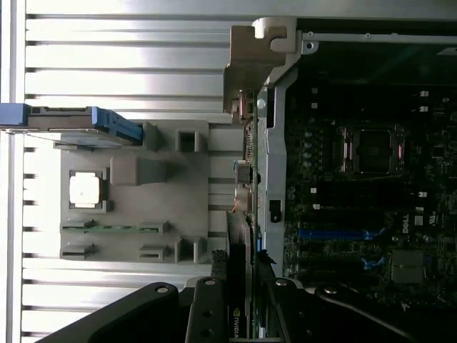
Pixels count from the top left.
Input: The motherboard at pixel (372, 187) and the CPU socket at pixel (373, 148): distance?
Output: 54 mm.
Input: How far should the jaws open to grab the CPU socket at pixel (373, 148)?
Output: 85 mm.
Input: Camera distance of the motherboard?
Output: 387 mm.
